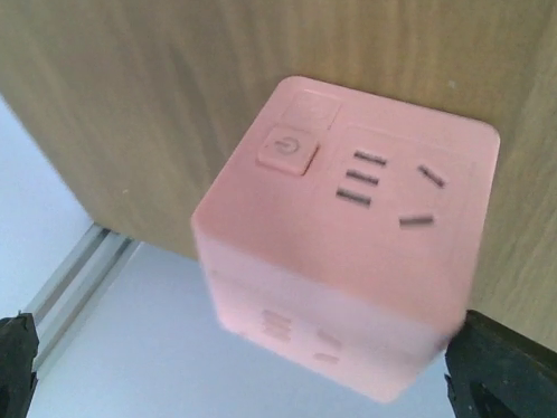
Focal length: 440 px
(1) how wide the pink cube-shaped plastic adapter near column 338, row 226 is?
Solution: ~58 millimeters
